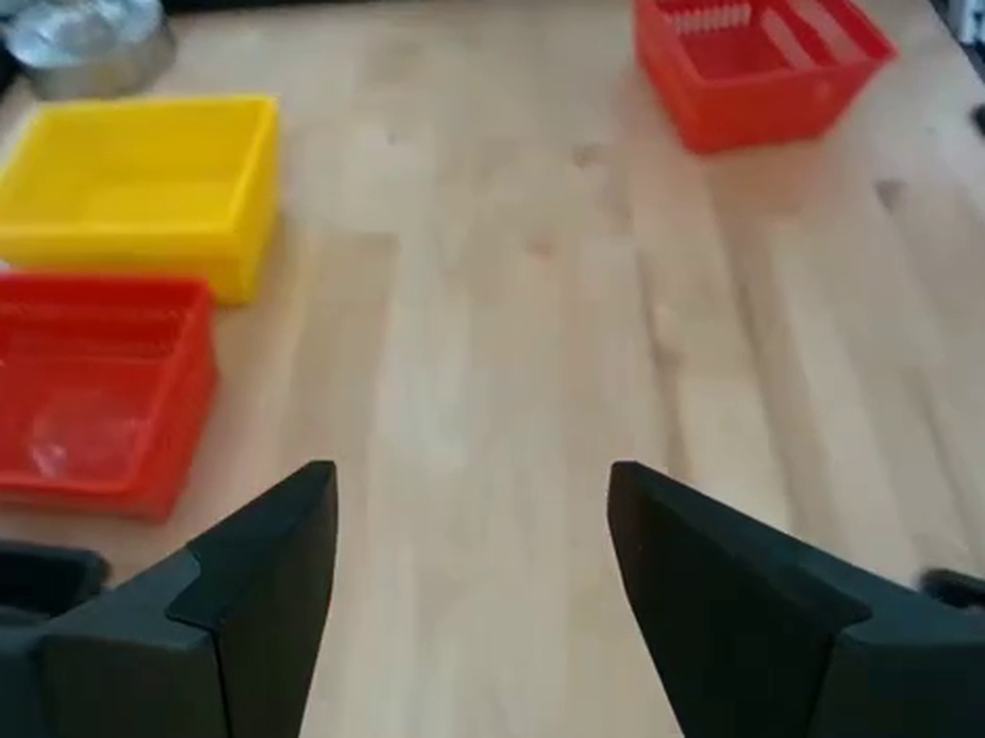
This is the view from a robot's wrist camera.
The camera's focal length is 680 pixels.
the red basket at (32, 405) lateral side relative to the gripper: left
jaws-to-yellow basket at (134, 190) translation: left: 18.8 cm, up: 2.3 cm, forward: 35.7 cm
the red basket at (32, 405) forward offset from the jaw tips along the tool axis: 23.4 cm
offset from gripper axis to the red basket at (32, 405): left: 21.0 cm, down: 7.8 cm
